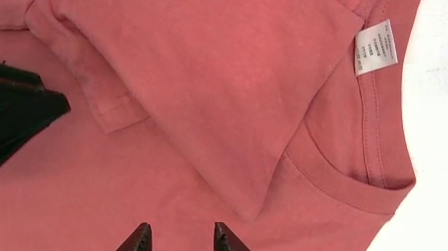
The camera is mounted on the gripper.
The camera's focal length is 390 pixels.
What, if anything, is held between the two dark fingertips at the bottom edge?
Nothing that can be seen
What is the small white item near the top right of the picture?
A clothing label
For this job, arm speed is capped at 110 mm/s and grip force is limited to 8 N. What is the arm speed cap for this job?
110 mm/s
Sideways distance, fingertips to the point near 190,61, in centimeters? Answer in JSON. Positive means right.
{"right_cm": 0.3}
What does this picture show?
A rumpled, folded piece of reddish-pink clothing lies on a white surface, with black robot parts at the left and bottom edges.
